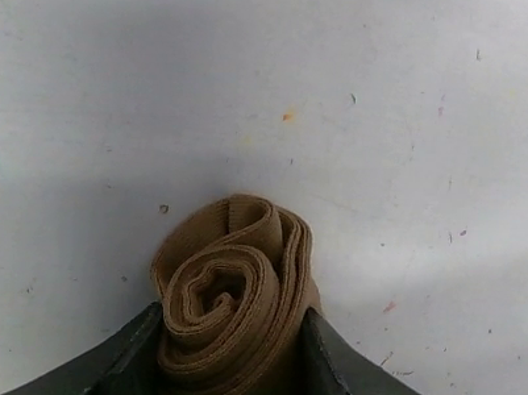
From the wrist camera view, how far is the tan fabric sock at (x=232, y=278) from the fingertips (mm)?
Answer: 17 mm
